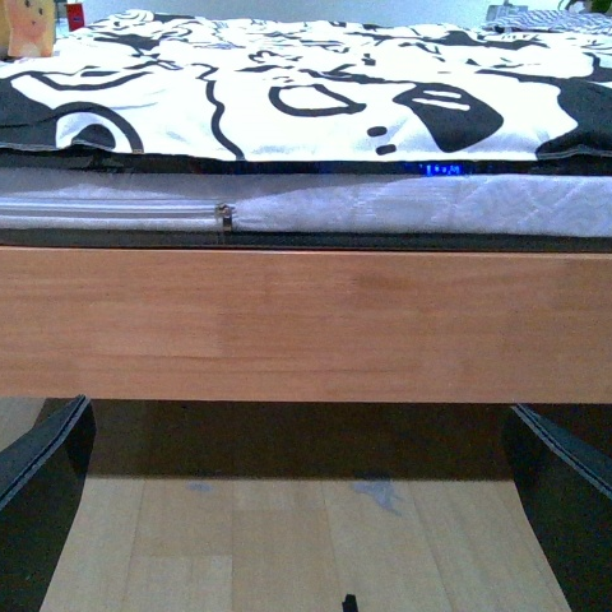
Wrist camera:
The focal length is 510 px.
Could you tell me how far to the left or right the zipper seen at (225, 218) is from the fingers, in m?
left by 0.03 metres
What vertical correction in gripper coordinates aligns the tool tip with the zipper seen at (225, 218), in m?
down by 0.07 metres
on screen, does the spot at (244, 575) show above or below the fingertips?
below
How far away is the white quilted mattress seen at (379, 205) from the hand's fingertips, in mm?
328 millimetres
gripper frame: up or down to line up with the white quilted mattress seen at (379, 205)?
down
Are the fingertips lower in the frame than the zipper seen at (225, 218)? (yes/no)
yes
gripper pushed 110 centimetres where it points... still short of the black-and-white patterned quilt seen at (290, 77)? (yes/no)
no
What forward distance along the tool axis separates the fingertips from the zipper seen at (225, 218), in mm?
314 millimetres
